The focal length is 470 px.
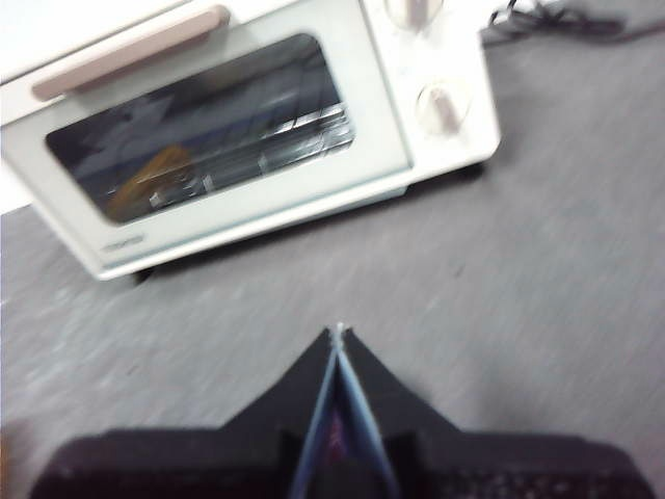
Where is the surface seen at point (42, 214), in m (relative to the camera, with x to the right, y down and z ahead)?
(-0.244, -0.027, 0.385)

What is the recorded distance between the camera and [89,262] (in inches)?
16.18

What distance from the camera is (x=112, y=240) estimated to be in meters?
0.399

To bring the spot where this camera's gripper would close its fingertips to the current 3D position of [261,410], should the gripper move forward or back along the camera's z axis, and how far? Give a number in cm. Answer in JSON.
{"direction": "back", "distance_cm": 3.8}

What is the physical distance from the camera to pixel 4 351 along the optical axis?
1.431ft

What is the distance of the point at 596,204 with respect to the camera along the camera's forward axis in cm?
30.8

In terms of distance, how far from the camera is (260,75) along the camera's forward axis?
322 mm

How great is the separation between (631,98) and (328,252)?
0.287 meters

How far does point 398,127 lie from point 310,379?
275 millimetres

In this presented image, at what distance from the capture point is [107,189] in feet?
1.225

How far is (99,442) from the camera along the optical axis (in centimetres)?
5.5

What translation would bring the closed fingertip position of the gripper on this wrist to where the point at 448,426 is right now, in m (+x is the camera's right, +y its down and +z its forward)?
(0.018, 0.002, -0.041)

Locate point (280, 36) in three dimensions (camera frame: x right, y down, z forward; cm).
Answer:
(-4.0, -13.8, 30.6)

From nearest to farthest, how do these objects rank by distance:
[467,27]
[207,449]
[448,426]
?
[207,449]
[448,426]
[467,27]

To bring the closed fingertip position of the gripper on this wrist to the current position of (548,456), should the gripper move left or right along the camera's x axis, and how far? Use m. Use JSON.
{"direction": "right", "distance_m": 0.023}

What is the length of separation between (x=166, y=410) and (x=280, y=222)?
0.163 meters

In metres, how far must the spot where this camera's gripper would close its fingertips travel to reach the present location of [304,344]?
0.184

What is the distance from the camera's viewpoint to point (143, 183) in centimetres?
37.0

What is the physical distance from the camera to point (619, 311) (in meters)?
0.241

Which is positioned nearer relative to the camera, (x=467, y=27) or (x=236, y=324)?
(x=467, y=27)

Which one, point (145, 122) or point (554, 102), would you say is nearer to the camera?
point (145, 122)

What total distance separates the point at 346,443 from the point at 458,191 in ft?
0.975

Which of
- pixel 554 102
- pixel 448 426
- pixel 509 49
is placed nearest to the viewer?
pixel 448 426

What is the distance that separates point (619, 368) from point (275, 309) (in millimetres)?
216

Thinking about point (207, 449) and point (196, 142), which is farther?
point (196, 142)

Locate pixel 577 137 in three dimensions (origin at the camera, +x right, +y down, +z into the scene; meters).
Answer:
(0.190, -0.089, 0.378)

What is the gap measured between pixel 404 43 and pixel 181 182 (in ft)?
0.644
